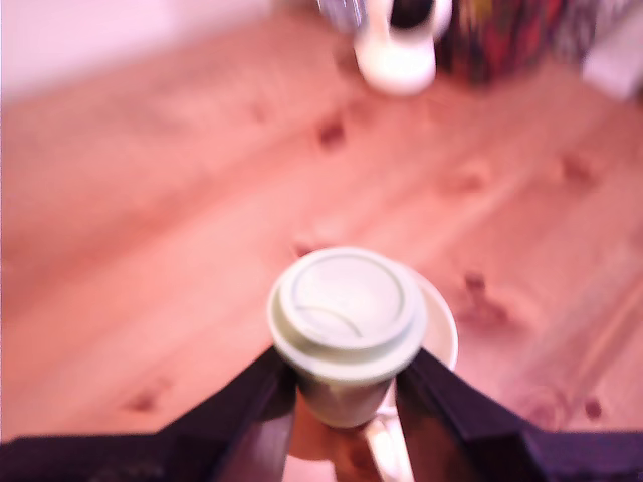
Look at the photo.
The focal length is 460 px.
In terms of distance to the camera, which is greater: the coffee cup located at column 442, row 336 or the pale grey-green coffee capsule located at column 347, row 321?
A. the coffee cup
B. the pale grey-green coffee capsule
A
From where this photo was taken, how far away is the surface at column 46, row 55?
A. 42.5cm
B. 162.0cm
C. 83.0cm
A
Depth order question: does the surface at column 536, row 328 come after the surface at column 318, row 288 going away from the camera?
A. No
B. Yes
B
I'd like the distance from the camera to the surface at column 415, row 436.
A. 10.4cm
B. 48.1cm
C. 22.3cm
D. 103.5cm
A
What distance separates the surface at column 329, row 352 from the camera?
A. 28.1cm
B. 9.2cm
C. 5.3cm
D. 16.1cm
B
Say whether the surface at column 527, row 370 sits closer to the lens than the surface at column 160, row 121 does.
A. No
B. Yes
B
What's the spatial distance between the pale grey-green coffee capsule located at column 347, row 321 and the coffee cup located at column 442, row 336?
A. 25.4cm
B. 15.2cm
B
